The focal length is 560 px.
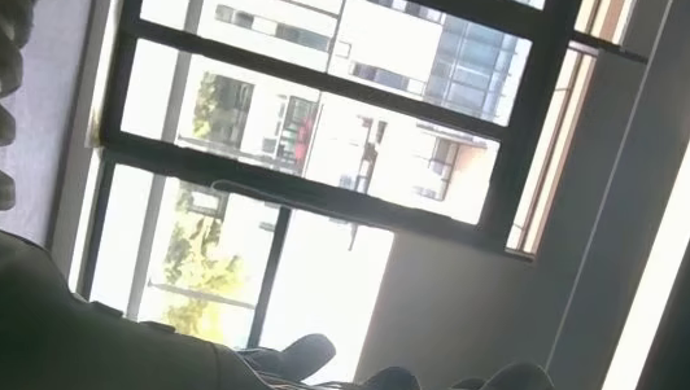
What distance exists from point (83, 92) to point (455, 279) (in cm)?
187.9

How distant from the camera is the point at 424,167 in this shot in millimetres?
2753

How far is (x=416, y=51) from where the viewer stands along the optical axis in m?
2.716

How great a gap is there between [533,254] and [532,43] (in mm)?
1014

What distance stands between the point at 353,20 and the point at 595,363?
2027 millimetres

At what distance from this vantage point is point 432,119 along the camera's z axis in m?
2.720

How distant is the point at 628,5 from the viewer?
8.508 feet

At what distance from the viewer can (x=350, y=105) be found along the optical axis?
277.6 centimetres

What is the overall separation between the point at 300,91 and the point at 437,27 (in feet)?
2.386

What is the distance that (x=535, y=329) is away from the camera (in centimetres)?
269.2

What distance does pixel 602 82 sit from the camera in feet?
8.507

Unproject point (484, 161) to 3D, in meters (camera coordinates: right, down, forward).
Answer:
(0.689, -0.165, 2.714)

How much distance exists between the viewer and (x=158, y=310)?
3.091 metres

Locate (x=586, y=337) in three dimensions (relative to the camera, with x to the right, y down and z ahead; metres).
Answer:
(1.163, 0.683, 2.540)

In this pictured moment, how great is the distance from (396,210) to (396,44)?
79.7 centimetres

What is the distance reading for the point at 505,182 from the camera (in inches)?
105.51

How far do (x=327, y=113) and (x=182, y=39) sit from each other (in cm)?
77.2

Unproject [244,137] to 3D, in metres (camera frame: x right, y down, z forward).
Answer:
(-0.487, -0.277, 2.852)
